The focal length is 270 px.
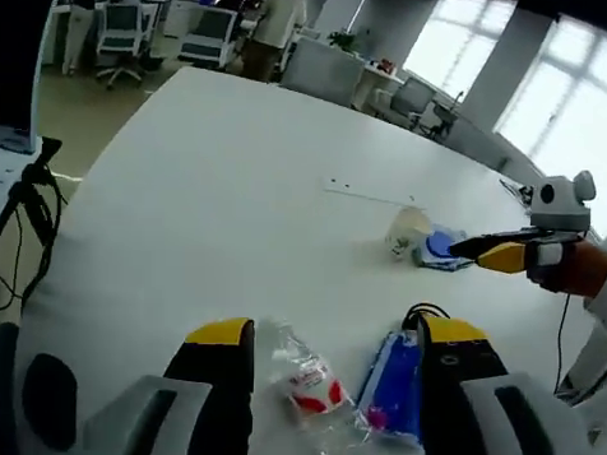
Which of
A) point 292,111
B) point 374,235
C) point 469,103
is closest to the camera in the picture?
point 374,235

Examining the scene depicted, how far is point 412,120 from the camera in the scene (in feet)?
8.662

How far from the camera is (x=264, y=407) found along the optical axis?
0.750 feet

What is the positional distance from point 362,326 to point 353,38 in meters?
3.758

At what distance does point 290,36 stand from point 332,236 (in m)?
2.630

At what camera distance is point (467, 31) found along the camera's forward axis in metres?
2.505

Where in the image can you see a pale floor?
(79,110)

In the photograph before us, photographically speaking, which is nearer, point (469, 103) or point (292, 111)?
point (292, 111)

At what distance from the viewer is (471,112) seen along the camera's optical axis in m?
2.550

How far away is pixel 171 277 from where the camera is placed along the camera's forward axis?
0.297 meters

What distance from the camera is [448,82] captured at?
2954mm

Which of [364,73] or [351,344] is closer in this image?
[351,344]

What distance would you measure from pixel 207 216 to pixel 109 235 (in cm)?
15.4

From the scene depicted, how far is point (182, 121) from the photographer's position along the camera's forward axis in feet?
1.767

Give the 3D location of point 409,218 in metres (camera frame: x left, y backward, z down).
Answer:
(-0.175, -0.419, -0.013)

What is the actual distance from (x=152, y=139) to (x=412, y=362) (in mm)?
574

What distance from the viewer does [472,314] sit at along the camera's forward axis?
41.7cm

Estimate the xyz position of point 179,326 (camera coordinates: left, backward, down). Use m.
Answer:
(0.138, -0.259, 0.110)
